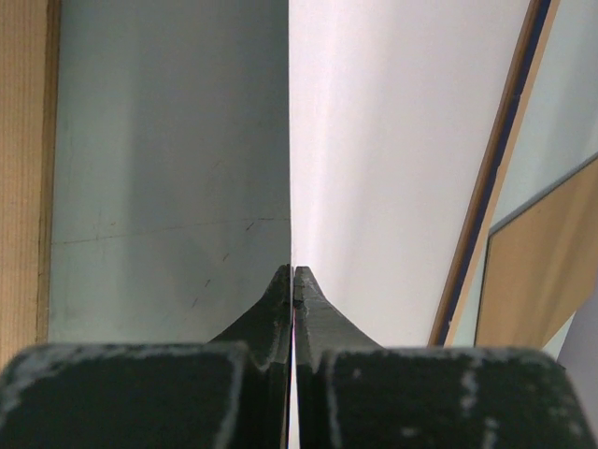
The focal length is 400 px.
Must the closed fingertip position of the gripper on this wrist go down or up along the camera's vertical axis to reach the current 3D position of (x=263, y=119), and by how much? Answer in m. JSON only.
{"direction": "up", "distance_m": 0.069}

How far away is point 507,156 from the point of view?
32.3cm

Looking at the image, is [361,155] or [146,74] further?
[361,155]

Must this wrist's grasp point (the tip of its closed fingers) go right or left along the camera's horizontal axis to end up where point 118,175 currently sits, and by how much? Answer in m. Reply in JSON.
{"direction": "left", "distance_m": 0.070}

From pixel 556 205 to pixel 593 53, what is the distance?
16.6cm

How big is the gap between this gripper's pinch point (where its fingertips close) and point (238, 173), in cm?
6.6

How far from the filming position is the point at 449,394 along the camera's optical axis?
0.104ft

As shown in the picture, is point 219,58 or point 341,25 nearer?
point 219,58

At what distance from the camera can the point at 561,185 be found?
18.26 inches

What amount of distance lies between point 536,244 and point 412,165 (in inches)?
11.78

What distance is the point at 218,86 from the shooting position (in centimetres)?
17.2

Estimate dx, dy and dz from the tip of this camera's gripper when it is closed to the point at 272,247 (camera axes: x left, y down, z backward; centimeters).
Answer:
(1.3, -0.7, -7.0)

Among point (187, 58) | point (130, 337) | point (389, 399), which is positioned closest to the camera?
point (389, 399)

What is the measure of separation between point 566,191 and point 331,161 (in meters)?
0.399

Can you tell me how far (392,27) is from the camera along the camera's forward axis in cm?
21.3

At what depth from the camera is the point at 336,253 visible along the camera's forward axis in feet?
0.810

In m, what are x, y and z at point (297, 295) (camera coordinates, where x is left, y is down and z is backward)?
(0.000, 0.020, -0.112)

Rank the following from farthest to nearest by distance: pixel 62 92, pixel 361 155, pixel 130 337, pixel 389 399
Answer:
1. pixel 361 155
2. pixel 130 337
3. pixel 62 92
4. pixel 389 399

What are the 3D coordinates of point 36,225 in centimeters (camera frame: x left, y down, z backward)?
(8.5, 0.0, -12.9)

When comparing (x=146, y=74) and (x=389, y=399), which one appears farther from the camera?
(x=146, y=74)

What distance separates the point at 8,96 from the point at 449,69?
24.0 cm

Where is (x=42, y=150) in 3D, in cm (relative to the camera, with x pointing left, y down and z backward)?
(8.0, -2.3, -12.4)

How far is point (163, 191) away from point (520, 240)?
0.404 meters

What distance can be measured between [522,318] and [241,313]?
0.451 m

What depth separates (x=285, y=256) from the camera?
227 mm

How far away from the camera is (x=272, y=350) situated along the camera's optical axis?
0.244 feet

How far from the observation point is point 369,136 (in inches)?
9.04
